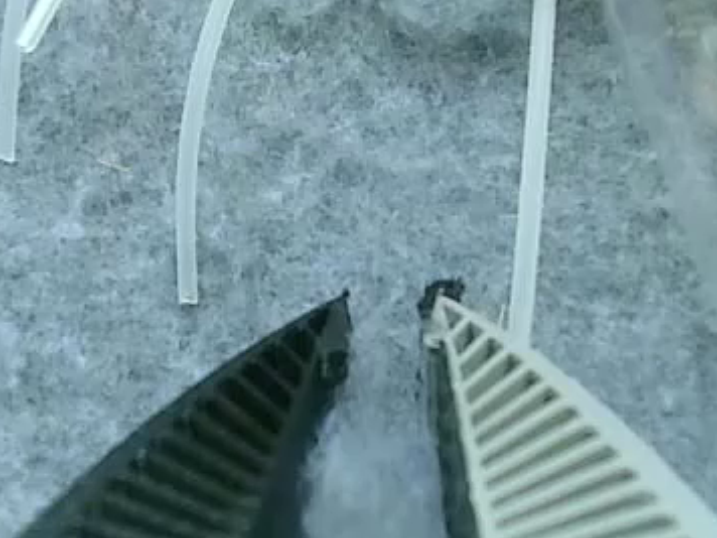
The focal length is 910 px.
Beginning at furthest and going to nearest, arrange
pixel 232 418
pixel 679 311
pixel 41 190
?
pixel 41 190, pixel 679 311, pixel 232 418

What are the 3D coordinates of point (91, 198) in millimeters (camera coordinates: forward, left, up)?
(149, 44, 12)

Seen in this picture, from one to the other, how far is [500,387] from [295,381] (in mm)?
26

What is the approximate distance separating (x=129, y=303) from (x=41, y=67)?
42 millimetres

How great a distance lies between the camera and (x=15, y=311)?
6.05 inches

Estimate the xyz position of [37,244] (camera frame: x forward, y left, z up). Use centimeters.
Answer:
(15.2, 5.3, 0.4)

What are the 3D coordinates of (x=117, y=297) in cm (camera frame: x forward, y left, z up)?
(14.9, 3.9, -0.4)

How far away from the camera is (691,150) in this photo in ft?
0.414

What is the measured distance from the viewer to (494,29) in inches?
5.18

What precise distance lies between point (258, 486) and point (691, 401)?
0.064 meters

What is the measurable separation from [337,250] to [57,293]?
4.8 centimetres

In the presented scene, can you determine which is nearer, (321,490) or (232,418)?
(232,418)

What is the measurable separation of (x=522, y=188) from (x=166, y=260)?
0.058 meters

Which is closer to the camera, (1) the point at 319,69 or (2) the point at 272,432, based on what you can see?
(2) the point at 272,432

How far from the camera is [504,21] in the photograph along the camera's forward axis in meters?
0.131

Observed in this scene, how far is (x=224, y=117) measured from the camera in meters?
0.143

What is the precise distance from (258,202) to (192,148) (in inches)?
0.56

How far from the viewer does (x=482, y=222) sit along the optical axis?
134 mm

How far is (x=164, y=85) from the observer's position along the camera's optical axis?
0.477 ft

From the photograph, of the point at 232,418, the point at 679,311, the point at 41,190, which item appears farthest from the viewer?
the point at 41,190

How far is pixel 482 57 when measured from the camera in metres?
0.132

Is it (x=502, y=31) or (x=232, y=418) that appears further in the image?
(x=502, y=31)

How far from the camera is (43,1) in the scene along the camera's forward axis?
0.150 meters
